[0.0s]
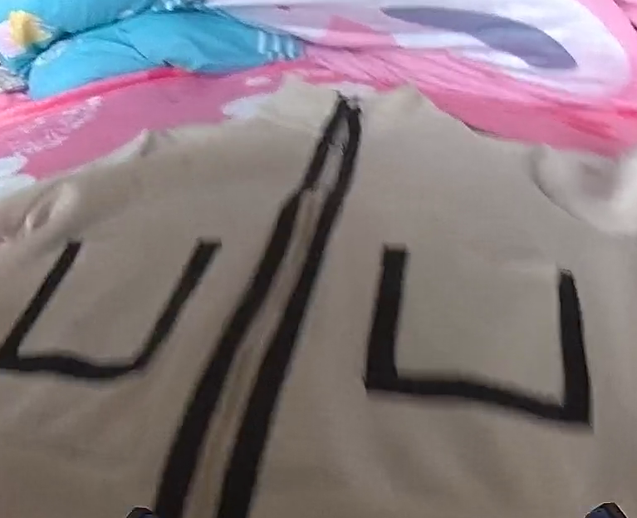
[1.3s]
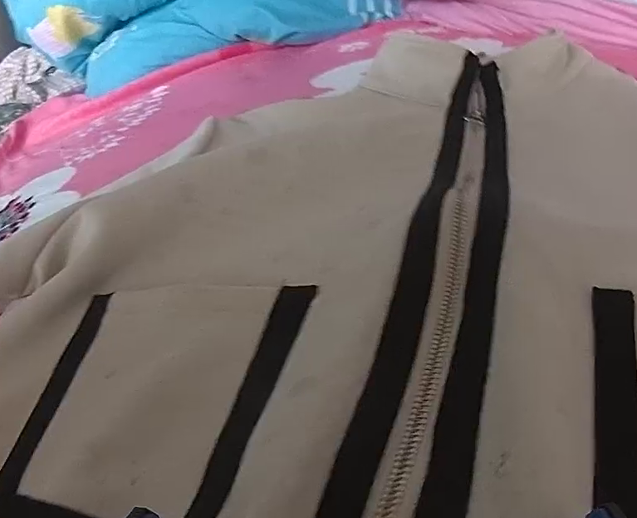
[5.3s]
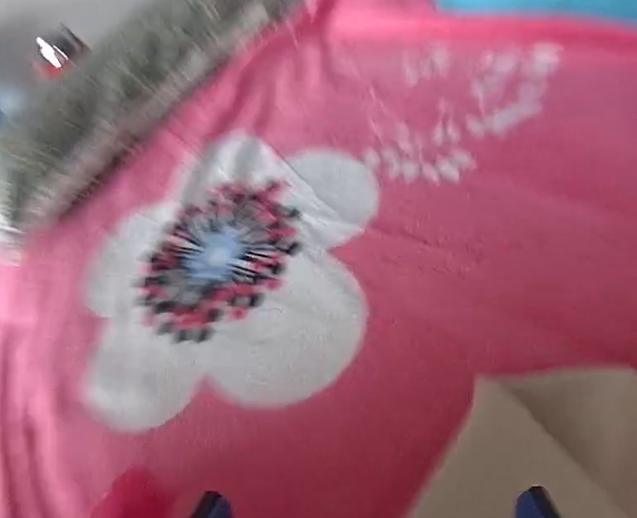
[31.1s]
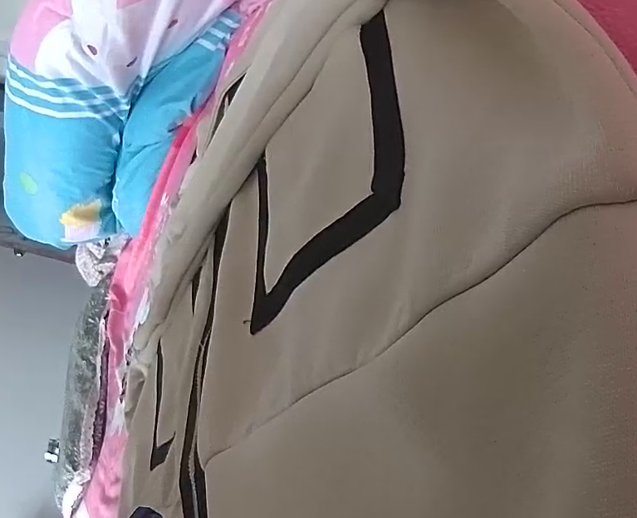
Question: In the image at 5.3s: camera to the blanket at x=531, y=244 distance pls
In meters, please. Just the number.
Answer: 0.248

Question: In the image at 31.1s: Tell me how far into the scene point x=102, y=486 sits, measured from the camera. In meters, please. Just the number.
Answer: 0.680

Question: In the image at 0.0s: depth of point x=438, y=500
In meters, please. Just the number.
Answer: 0.185

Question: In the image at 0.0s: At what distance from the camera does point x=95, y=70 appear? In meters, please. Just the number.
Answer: 0.729

